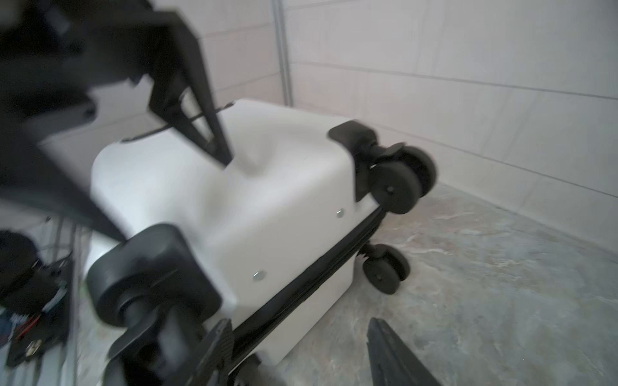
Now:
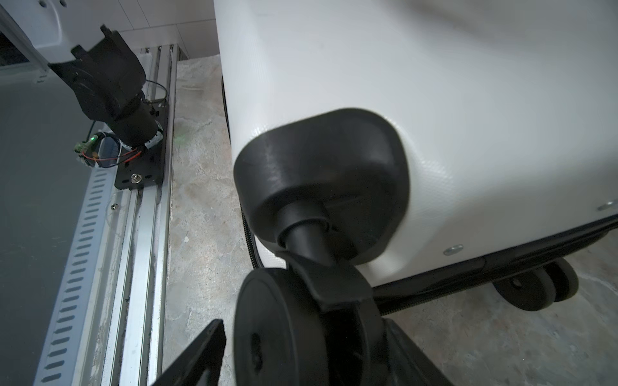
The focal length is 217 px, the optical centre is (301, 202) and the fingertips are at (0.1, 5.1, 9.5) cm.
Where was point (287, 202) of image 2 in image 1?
[120, 292]
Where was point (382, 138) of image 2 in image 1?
[168, 232]
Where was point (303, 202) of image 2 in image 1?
[132, 288]
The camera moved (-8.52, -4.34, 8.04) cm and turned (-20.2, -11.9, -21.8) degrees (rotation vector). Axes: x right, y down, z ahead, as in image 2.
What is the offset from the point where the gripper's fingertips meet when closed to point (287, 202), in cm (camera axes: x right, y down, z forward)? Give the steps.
In image 1: (120, 292)
Lens distortion: small
With the camera's turn undone = (120, 292) rotated by (20.2, 11.9, 21.8) degrees = (185, 153)
Disparity in x = 185 - 287 = -102 px
Pixels from centre = 185 - 301 = -116 px
Depth = (focal length × move right - pixels from centre × move ahead) / disparity = (217 × (-8.52) - (-116) × 8.04) / (-102) = (-1848.84 - (-932.64)) / (-102) = -916.2 / (-102) = 9.0 cm
Right of the camera = (x - centre x) × depth / focal length = (287 - 301) × 9.0 / 217 = -0.6 cm
Down from the camera = (y - centre y) × depth / focal length = (202 - 202) × 9.0 / 217 = 0.0 cm
Offset = (right, down, depth) - fingertips = (-0.6, 0.0, 9.0) - (0.1, 5.1, 9.5) = (-0.7, -5.1, -0.5) cm
Is that point where the fingertips would close? no
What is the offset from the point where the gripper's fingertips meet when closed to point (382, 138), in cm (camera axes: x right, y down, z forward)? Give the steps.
In image 1: (168, 232)
Lens distortion: small
With the camera's turn undone = (168, 232) rotated by (20.2, 11.9, 21.8) degrees = (231, 115)
Disparity in x = 231 - 382 = -151 px
Pixels from centre = 231 - 301 = -70 px
Depth = (focal length × move right - pixels from centre × move ahead) / disparity = (217 × (-8.52) - (-70) × 8.04) / (-151) = (-1848.84 - (-562.8)) / (-151) = -1286.04 / (-151) = 8.5 cm
Right of the camera = (x - centre x) × depth / focal length = (382 - 301) × 8.5 / 217 = 3.2 cm
Down from the camera = (y - centre y) × depth / focal length = (138 - 202) × 8.5 / 217 = -2.5 cm
Offset = (right, down, depth) - fingertips = (3.2, -2.5, 8.5) - (0.1, 5.1, 9.5) = (3.1, -7.6, -1.0) cm
Is that point where the fingertips would close? no
